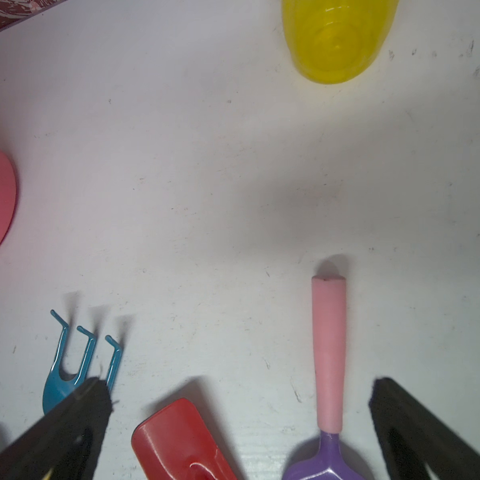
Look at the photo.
(1) Project the fingertip-to-purple-pink fork at (x=328, y=354) vector onto the approach axis: how long is it?
Options: 1.7 centimeters | 3.6 centimeters | 7.6 centimeters | 0.8 centimeters
Solution: 7.6 centimeters
(2) Along the approach direction, how far must the gripper still advance to reach the red shovel at (x=184, y=437)?
Options: 12.5 centimeters | 3.3 centimeters | 6.4 centimeters | 24.5 centimeters
Solution: 6.4 centimeters
(3) Before approaching the red shovel at (x=184, y=437), how far must I move horizontally and vertically to be lined up?
Options: right: 4.7 centimeters / down: 14.3 centimeters | right: 4.7 centimeters / up: 14.3 centimeters | left: 4.7 centimeters / up: 14.3 centimeters | left: 4.7 centimeters / down: 14.3 centimeters
Solution: left: 4.7 centimeters / down: 14.3 centimeters
(4) How far left or right should I steer the arm to line up with the purple-pink fork at (x=328, y=354)?
Options: left: 6.2 centimeters | right: 6.2 centimeters
Solution: right: 6.2 centimeters
